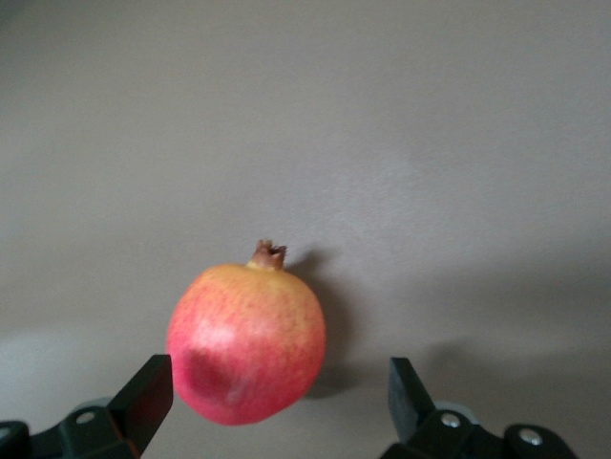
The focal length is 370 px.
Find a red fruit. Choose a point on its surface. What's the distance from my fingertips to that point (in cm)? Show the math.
Where the fingertips would meet: at (283, 365), depth ≈ 16.4 cm
Red fruit: at (246, 338), depth ≈ 15.2 cm
Ahead = object depth - fingertip depth = 15.2 - 16.4 = -1.2 cm
Right of the fingertips ≈ -1.4 cm
Down from the fingertips ≈ -1.5 cm
Distance = sqrt(ahead^2 + right^2 + down^2) = sqrt((-1.2)^2 + (-1.4)^2 + (-1.5)^2) = 2.4 cm
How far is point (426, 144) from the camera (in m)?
0.194
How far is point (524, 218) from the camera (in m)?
0.176
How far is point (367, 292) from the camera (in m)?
0.202
